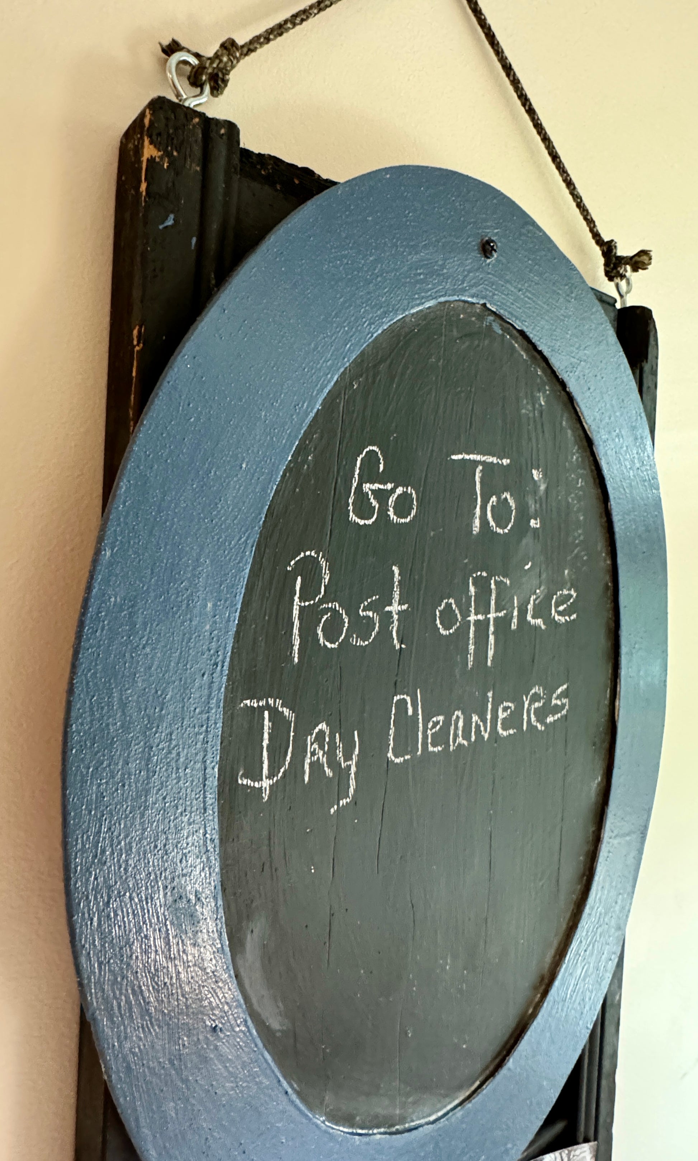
est. length of the oval chalkboard ... 36.7 cm.
breadth of the rope knot @ (210, 64) ... 2.4 cm.
sensor-to-oval chalkboard distance ... 48.5 cm.
